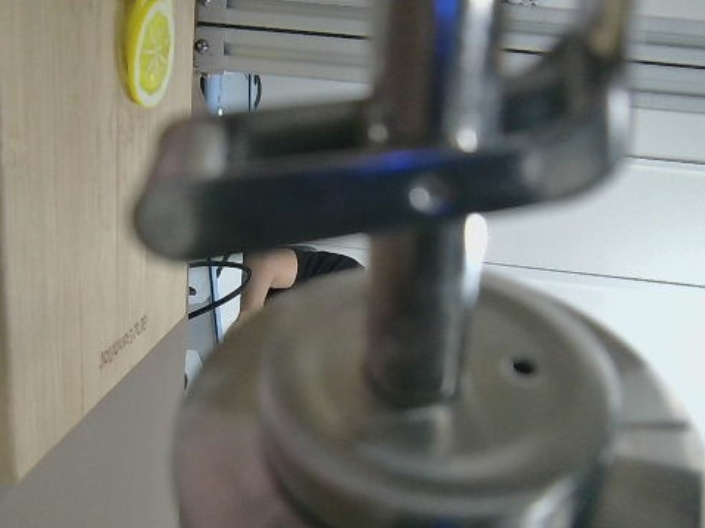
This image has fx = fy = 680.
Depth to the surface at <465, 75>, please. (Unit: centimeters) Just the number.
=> 8.3
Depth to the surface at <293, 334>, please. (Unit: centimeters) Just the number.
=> 11.6
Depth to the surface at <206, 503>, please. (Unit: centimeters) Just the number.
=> 9.6
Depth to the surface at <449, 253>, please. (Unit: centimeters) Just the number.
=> 9.1
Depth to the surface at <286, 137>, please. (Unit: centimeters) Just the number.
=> 9.9
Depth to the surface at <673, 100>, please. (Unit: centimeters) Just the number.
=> 45.9
